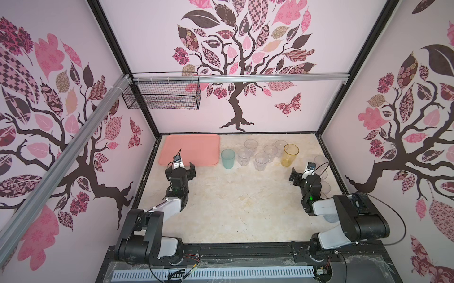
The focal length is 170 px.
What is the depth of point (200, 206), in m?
0.904
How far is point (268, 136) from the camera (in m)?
1.225
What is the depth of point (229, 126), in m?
1.232
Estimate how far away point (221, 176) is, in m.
1.013
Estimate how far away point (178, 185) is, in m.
0.688
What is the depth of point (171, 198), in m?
0.637
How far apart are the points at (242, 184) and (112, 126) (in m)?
0.720
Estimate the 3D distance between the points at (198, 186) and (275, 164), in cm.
48.2
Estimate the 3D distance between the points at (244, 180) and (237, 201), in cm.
13.3
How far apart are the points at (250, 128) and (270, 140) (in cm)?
16.6
